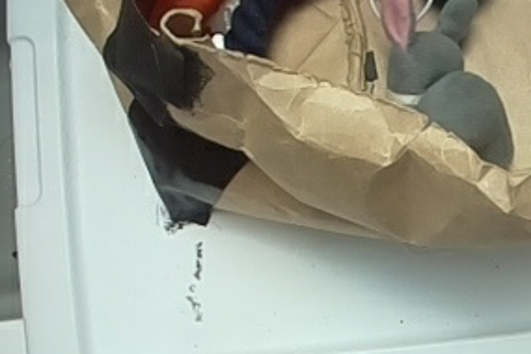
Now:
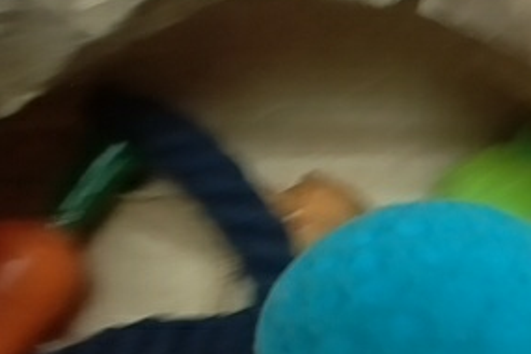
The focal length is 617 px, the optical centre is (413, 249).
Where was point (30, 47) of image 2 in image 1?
out of view
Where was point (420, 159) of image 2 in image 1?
out of view
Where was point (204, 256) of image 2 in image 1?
out of view
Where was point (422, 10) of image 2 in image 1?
out of view
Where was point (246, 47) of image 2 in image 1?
out of view
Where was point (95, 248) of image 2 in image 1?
out of view
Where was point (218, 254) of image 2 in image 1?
out of view
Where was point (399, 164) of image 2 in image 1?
out of view
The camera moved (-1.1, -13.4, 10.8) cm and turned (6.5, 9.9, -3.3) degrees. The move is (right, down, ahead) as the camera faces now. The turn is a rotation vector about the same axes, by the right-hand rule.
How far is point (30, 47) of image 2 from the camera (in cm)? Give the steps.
Match in image 1: out of view, so can't triangulate
Estimated depth ~ 11.5 cm
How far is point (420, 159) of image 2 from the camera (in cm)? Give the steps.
Match in image 1: out of view, so can't triangulate
Estimated depth ~ 20.6 cm
